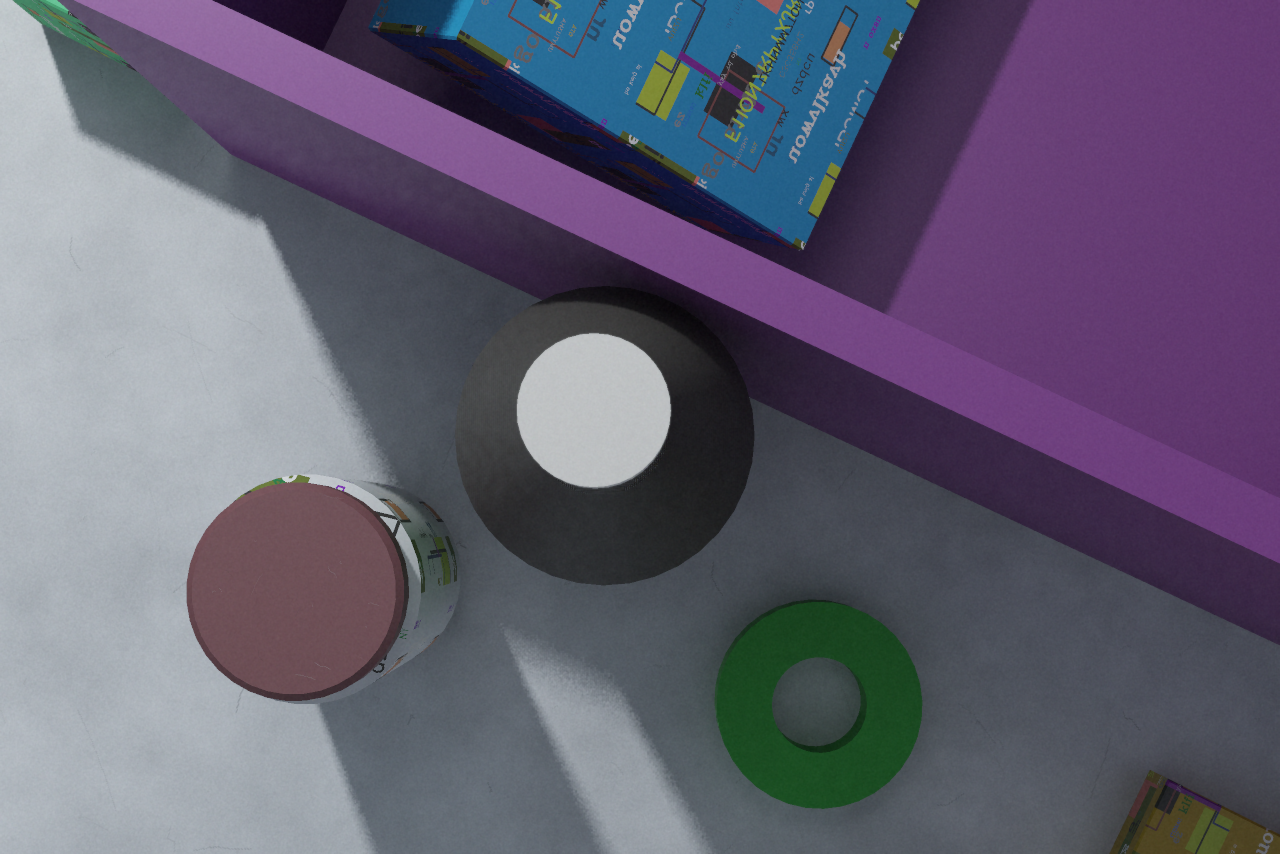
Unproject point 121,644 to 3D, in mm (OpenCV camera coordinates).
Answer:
(-180, 75, 678)

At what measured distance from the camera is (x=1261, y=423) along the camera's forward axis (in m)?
0.679

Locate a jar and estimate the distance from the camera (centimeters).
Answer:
[320, 586], 53.2 centimeters

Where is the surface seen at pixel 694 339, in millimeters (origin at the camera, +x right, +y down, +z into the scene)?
(13, -22, 483)

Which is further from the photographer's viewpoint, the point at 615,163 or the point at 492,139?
the point at 615,163

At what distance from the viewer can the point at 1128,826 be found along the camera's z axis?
2.192 feet

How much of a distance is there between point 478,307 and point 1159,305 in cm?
23.7

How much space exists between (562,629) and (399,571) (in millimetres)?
153

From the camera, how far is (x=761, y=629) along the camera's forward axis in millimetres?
660

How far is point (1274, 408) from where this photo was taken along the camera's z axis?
67.9 cm

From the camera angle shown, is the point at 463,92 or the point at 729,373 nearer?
the point at 729,373

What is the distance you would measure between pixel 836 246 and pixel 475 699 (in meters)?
0.201

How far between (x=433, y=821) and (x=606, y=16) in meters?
0.283

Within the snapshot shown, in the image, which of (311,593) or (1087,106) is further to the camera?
(1087,106)

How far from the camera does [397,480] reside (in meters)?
0.681

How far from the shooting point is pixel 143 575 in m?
0.680

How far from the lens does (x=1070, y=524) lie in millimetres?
600

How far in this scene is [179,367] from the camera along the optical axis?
683mm
